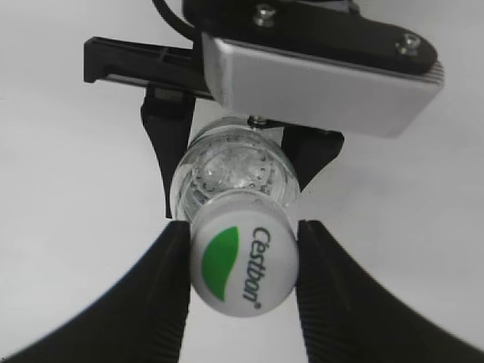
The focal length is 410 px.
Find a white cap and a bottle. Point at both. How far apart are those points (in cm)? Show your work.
White cap: pixel (244, 264), depth ≈ 10.9 cm
Bottle: pixel (235, 196), depth ≈ 12.0 cm
Offset across the image ≈ 1.8 cm
Depth offset = 12.0 - 10.9 = 1.1 cm
Total distance = sqrt(offset across the image^2 + depth offset^2) = sqrt(1.8^2 + 1.1^2) = 2.1 cm
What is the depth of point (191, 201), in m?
0.18
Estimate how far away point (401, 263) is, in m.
0.30
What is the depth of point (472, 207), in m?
0.30
